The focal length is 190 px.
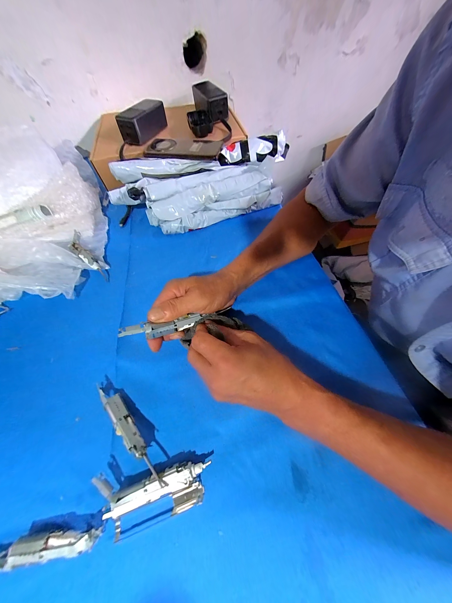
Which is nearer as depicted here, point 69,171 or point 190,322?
point 190,322

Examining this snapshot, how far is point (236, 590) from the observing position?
0.18 metres

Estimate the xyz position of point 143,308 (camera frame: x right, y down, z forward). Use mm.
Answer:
(-139, 12, 328)

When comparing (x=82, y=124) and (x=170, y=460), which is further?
(x=82, y=124)

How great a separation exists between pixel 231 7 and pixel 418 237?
66.2 cm

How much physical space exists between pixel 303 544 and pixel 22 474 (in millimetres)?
318

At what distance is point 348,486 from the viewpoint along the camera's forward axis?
0.20 meters

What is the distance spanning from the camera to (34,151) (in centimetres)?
45.7

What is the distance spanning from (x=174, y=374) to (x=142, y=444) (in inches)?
3.28

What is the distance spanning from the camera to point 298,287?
329mm

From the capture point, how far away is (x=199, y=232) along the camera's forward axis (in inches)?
16.38

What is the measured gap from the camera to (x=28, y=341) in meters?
0.31

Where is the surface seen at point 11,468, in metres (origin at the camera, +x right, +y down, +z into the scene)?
(-0.255, 0.199, 0.231)

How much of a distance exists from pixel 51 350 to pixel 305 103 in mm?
957

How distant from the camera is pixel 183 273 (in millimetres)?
359

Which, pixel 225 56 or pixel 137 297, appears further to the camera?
pixel 225 56

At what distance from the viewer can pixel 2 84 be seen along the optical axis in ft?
1.57

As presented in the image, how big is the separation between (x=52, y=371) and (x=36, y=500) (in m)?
0.14

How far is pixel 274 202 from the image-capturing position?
0.43 meters

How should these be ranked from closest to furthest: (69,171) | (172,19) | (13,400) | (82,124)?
(13,400) → (69,171) → (172,19) → (82,124)

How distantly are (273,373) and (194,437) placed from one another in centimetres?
13.3

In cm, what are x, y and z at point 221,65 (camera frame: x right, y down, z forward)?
(-1.3, -64.2, 52.6)

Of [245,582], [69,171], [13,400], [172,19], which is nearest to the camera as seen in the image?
[245,582]
